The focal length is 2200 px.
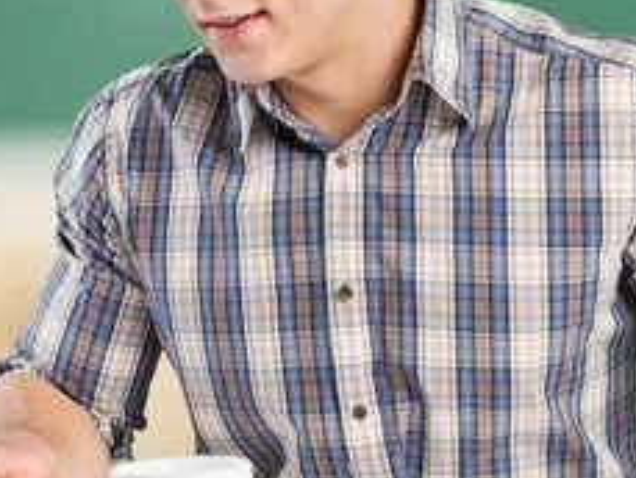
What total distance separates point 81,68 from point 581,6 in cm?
88

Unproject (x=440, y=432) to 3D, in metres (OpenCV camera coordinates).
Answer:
(0.10, 0.15, 1.78)

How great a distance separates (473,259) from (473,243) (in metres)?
0.01

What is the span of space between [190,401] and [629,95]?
0.44 m

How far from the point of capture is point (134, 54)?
382 centimetres

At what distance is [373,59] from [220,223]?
18cm

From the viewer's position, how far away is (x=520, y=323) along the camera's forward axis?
1.76m

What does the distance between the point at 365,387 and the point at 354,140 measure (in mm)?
197

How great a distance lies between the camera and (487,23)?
6.00 feet

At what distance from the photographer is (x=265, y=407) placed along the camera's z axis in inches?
70.9

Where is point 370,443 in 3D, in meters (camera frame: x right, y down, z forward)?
(0.04, 0.16, 1.77)

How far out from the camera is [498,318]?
69.3 inches

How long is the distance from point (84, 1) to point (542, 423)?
2173mm

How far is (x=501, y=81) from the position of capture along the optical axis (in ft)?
5.88

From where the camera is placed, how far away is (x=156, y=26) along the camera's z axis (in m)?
3.81

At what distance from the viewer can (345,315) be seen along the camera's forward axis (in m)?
1.76

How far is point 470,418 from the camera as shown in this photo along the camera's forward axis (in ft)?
5.82

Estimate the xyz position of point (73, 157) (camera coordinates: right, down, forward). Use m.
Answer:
(-0.21, -0.07, 1.89)
